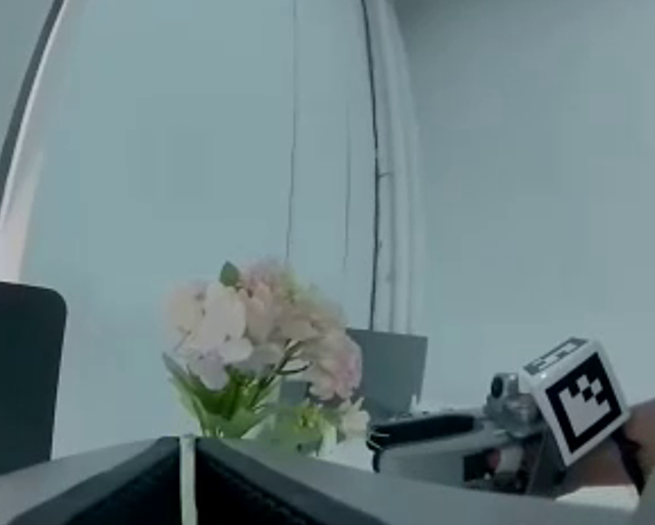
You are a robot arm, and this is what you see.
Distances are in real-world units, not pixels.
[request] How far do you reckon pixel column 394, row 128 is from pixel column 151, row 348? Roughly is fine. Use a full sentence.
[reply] Between pixel column 394, row 128 and pixel column 151, row 348, the distance is 4 ft.
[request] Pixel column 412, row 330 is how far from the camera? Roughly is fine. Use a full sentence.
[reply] Pixel column 412, row 330 is at a depth of 4 ft.
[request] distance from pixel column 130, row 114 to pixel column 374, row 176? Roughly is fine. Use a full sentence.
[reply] In the real scene, pixel column 130, row 114 and pixel column 374, row 176 are separated by 3 ft, point to point.
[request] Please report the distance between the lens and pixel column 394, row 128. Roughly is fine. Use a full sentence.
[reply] From the viewpoint of this photo, pixel column 394, row 128 is 4 ft away.
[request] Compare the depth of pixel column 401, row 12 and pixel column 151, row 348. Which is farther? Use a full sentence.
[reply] For pixel column 401, row 12 versus pixel column 151, row 348, the deeper object is pixel column 401, row 12.
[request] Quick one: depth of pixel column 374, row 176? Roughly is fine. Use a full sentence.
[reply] From the viewpoint of this photo, pixel column 374, row 176 is 4 ft away.
